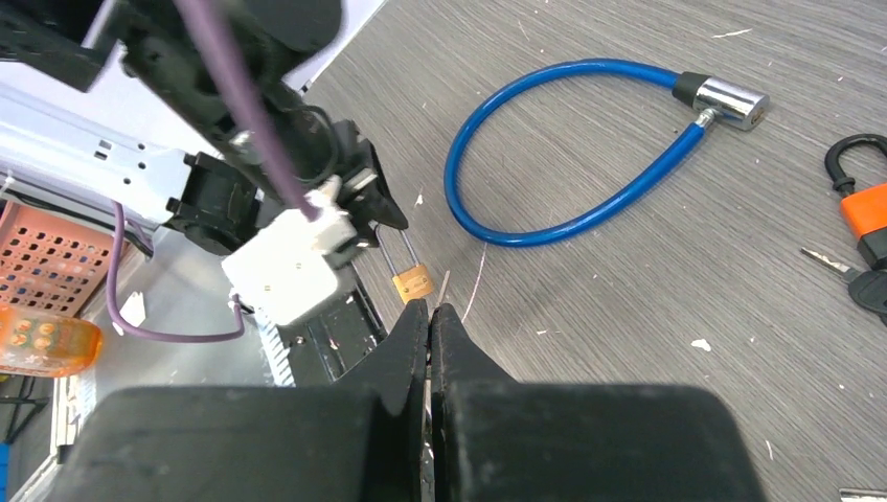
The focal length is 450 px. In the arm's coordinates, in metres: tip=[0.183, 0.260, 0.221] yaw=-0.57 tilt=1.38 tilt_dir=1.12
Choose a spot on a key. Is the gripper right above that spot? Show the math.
Key: pixel (866, 282)
Going straight down, the gripper lands at: (591, 400)
Offset right in the picture ≈ 0.159 m
Offset up in the picture ≈ 0.046 m
Picture right, in the arm's axes = (cos(yaw), sin(yaw)) = (cos(-0.57), sin(-0.57)) = (0.842, -0.540)
Picture up, in the arm's axes = (-sin(yaw), cos(yaw)) = (0.540, 0.842)
Move = offset right · picture right + offset up · picture up = 0.159 · (0.842, -0.540) + 0.046 · (0.540, 0.842) = (0.159, -0.047) m
Goal = tip + move = (0.183, 0.260) + (0.159, -0.047) = (0.342, 0.213) m
Length of the move = √(0.159² + (-0.047)²) = 0.166 m
Lined up (within 0.02 m)? 0.166 ≥ 0.02, so no
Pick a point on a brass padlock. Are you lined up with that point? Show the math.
Brass padlock: pixel (414, 282)
Going straight down, the gripper lands at: (591, 400)
Offset right in the picture ≈ -0.124 m
Offset up in the picture ≈ 0.102 m
Picture right, in the arm's axes = (cos(yaw), sin(yaw)) = (cos(-0.57), sin(-0.57)) = (0.842, -0.540)
Picture up, in the arm's axes = (-sin(yaw), cos(yaw)) = (0.540, 0.842)
Move = offset right · picture right + offset up · picture up = -0.124 · (0.842, -0.540) + 0.102 · (0.540, 0.842) = (-0.049, 0.153) m
Goal = tip + move = (0.183, 0.260) + (-0.049, 0.153) = (0.134, 0.413) m
Length of the move = √((-0.049)² + 0.153²) = 0.161 m
Lined up (within 0.02 m)? 0.161 ≥ 0.02, so no
